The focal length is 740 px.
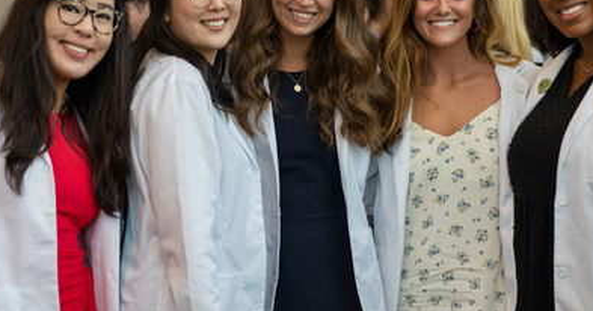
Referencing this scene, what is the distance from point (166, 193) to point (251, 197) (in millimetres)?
312

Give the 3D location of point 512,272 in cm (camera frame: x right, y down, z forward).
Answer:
(63, 34, 215)

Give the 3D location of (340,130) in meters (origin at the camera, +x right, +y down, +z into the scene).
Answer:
(0.13, -0.07, 2.21)

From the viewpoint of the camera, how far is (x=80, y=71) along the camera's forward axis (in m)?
1.83

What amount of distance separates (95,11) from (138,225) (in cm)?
56

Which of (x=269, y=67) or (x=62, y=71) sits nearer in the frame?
(x=62, y=71)

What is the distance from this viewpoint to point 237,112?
2133 mm

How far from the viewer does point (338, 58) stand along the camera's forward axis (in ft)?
7.58

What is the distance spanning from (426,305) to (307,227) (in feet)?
1.46

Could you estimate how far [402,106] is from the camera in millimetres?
2309

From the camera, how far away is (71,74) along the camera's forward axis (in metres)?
1.83

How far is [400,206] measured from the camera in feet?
7.28

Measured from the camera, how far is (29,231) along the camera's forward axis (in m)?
1.73

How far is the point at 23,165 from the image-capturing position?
66.8 inches

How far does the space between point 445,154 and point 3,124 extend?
1255 millimetres

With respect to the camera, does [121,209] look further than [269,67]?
No

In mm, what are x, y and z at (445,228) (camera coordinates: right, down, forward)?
(456, 223, 2243)

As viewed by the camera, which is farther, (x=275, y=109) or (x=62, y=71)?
(x=275, y=109)

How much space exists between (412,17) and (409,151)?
1.52ft

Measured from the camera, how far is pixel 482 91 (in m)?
2.35

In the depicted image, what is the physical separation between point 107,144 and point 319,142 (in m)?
0.64
